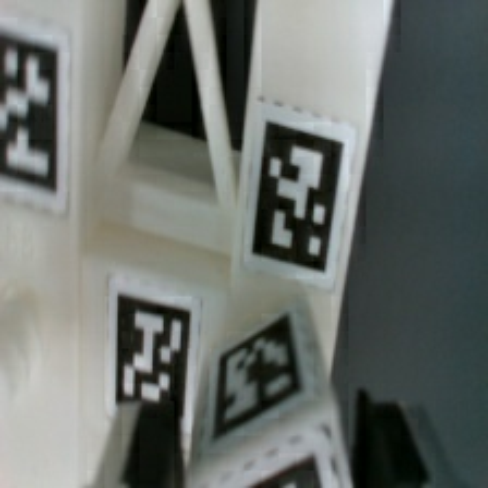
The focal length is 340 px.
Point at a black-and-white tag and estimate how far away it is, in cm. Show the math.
Pixel: (299, 173)
Opposite edges: (247, 186), (345, 203)
Size in pixels = sqrt((345 - 247)^2 + (203 - 186)^2) = 99 px
Actual size: about 2.8 cm
Distance = focal length * actual size / size in pixels = 340 * 2.8 / 99 = 9.6 cm
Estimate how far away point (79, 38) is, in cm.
8.7
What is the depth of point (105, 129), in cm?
10.5
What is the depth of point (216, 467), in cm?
7.3
